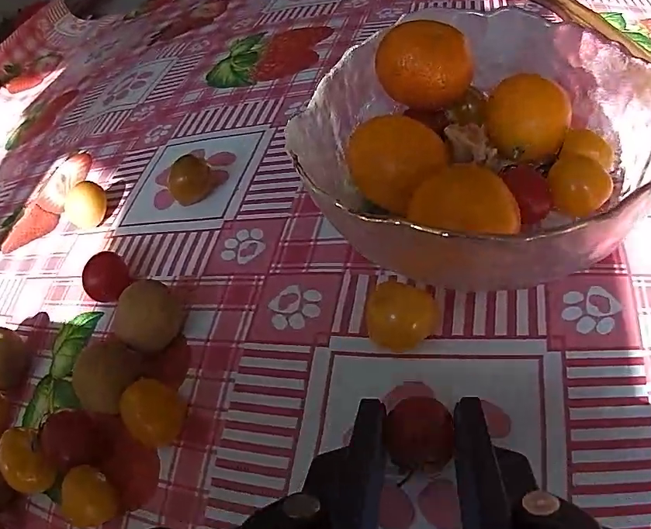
Which sits in front relative to the camera, the point at (45,365) or the point at (36,259)? Answer in a sentence.

I'd say the point at (45,365).

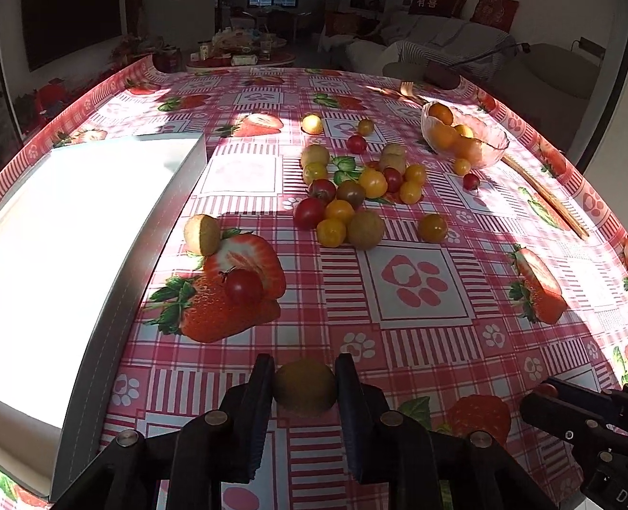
Which sits in front relative to the camera, the point at (269,504) or the point at (499,263)? Answer in a sentence.

I'd say the point at (269,504).

